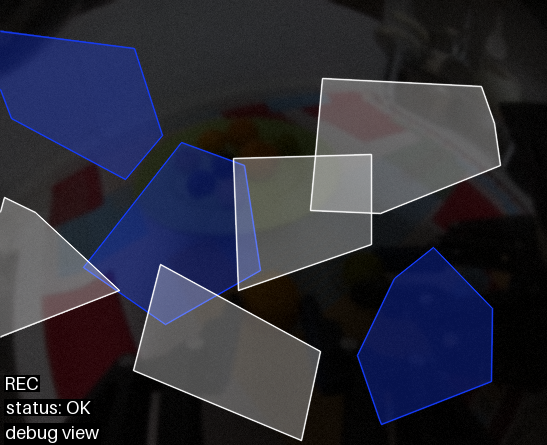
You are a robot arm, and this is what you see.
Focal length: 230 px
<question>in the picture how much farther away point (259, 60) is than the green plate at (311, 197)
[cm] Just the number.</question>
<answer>13.3</answer>
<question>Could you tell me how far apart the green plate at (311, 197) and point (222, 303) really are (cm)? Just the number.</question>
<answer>11.3</answer>
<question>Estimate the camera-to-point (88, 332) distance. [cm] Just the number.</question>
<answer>11.4</answer>
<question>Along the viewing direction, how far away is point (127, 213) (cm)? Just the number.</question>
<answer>20.2</answer>
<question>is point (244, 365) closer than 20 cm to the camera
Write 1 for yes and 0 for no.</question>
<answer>1</answer>
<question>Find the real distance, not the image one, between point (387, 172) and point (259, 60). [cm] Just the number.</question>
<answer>28.2</answer>
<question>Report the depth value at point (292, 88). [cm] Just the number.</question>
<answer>38.9</answer>
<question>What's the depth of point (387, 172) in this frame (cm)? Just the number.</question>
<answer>26.4</answer>
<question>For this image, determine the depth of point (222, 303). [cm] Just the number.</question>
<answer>14.4</answer>
